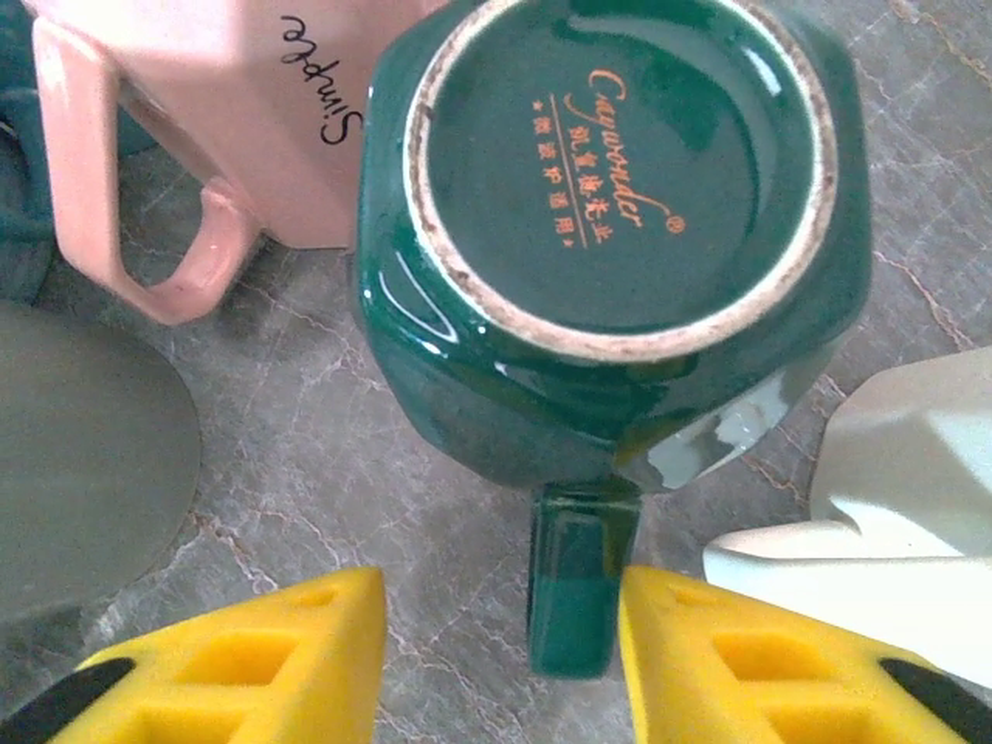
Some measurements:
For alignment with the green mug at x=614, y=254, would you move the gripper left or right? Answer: right
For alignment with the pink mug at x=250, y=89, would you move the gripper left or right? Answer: left
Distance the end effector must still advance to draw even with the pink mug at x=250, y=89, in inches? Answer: 2.1 in
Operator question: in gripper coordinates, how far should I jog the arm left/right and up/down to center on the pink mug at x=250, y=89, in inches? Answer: left: 1.8 in / up: 2.8 in
